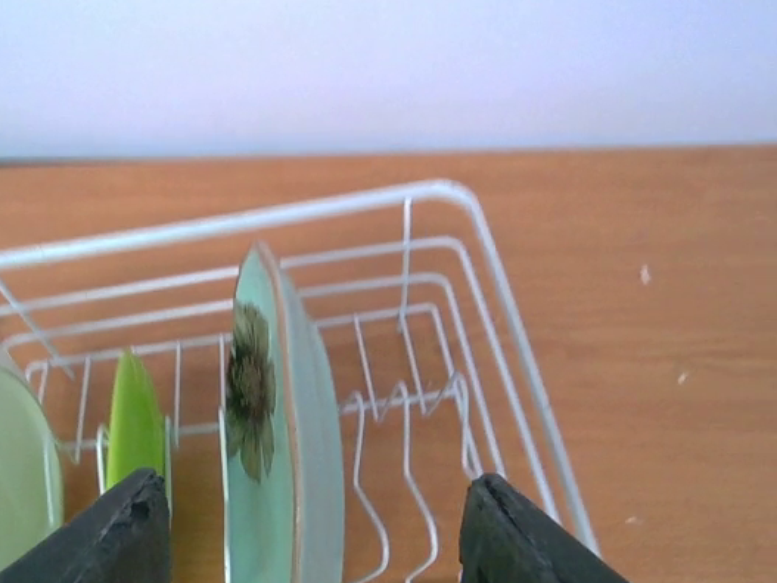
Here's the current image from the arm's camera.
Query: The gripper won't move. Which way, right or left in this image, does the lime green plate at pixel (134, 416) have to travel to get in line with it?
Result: Right
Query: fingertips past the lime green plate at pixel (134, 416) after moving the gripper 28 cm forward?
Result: Yes
